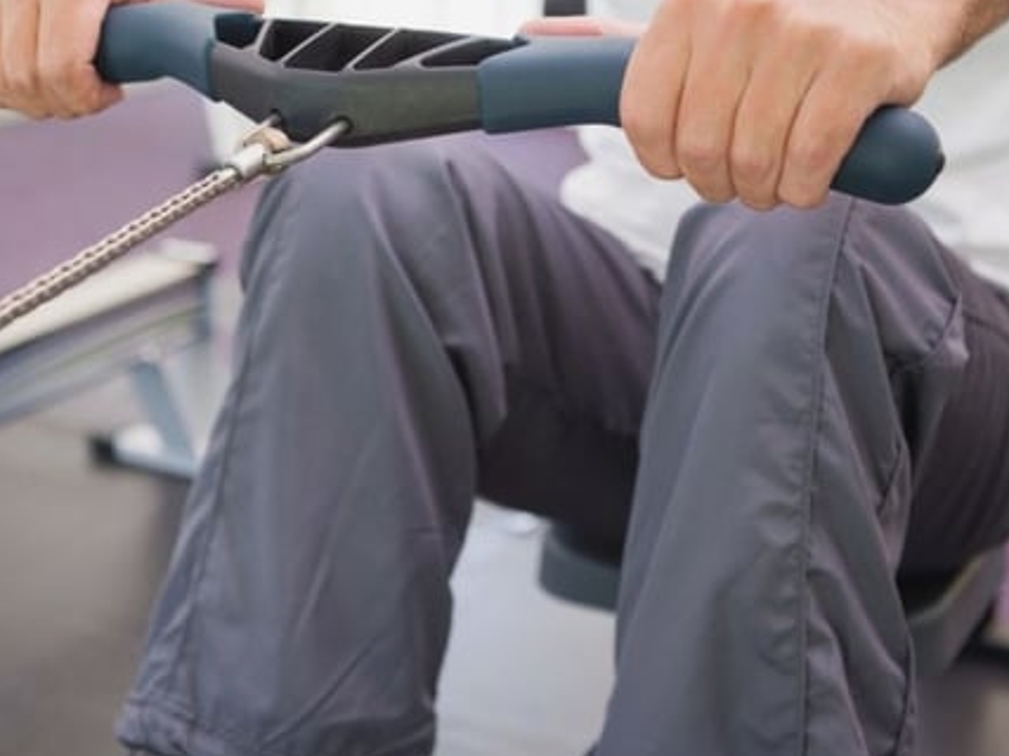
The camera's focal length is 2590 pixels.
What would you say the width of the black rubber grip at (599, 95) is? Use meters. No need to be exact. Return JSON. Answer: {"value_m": 0.04}
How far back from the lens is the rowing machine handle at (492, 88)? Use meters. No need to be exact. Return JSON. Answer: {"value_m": 1.09}
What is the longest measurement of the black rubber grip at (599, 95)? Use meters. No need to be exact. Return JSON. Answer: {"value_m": 0.20}
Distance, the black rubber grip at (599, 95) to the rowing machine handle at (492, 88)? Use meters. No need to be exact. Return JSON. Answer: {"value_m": 0.04}
